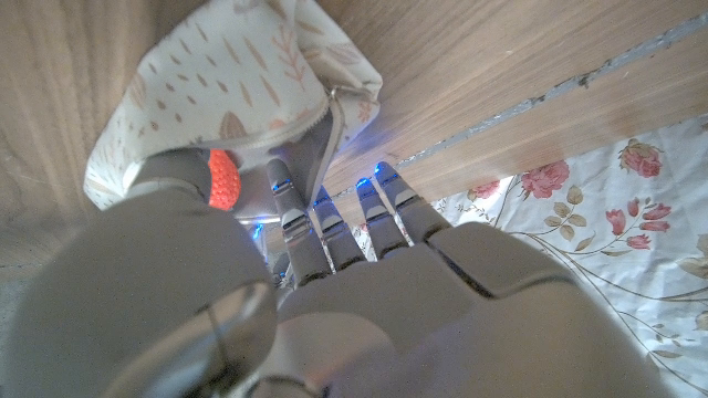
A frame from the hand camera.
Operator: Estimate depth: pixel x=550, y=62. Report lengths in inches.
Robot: 5.5 inches
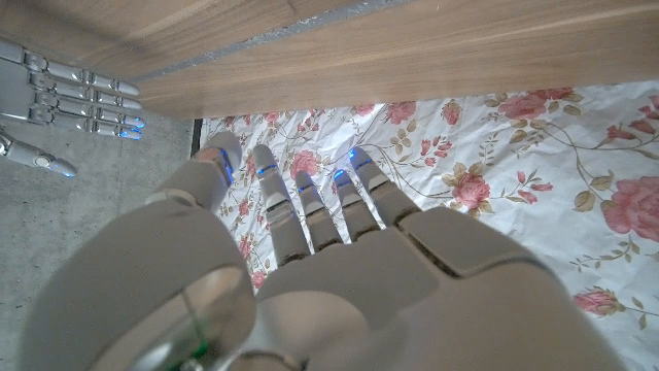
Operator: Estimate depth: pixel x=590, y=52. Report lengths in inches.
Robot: 11.5 inches
